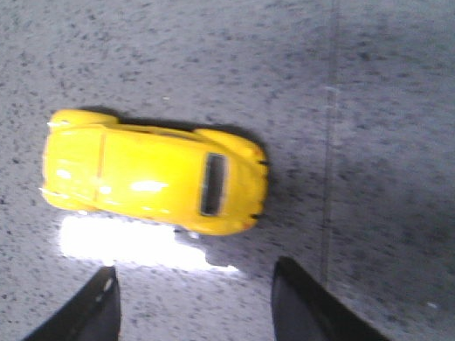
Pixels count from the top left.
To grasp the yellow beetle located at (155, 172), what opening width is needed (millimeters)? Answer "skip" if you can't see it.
40mm
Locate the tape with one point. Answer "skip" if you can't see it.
skip
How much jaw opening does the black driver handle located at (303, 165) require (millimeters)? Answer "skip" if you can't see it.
skip
